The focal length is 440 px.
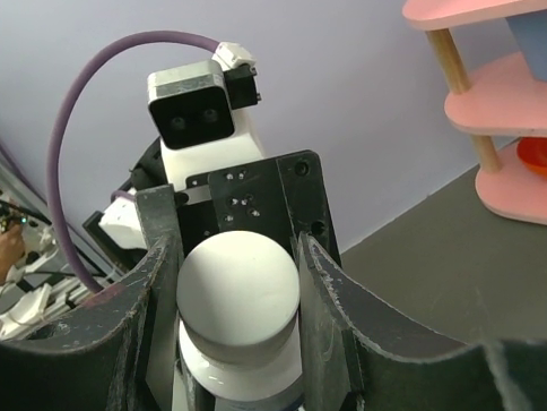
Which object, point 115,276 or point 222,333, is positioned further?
point 115,276

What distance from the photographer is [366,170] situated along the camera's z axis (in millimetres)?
847

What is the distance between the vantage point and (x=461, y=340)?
618 millimetres

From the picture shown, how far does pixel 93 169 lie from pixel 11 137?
0.430ft

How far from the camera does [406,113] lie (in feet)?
2.65

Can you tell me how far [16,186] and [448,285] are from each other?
700 millimetres

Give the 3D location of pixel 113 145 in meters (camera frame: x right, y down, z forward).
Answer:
(-0.263, -0.099, 0.714)

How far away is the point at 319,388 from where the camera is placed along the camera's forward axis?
0.09m

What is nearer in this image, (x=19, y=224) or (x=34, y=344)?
(x=34, y=344)

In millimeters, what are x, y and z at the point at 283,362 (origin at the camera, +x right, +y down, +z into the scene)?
(3, 54, 154)

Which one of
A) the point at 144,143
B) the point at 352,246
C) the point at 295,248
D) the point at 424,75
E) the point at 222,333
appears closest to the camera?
the point at 222,333

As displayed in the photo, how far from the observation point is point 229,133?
250 mm

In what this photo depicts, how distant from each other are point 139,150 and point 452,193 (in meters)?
0.56

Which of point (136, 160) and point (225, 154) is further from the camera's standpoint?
point (136, 160)

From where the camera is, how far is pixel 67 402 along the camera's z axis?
4.9 centimetres

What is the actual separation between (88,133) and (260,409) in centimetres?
63.0

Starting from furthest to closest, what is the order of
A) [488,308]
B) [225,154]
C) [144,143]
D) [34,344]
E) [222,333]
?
[144,143] > [488,308] > [225,154] > [222,333] > [34,344]

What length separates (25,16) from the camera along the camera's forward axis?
597 millimetres

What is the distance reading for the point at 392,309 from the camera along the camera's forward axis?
0.299 feet

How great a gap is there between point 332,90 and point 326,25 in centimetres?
10.8

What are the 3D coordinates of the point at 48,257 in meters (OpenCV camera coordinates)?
(-0.399, 0.092, 0.768)

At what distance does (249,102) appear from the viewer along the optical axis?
250mm

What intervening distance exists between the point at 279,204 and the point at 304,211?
18mm
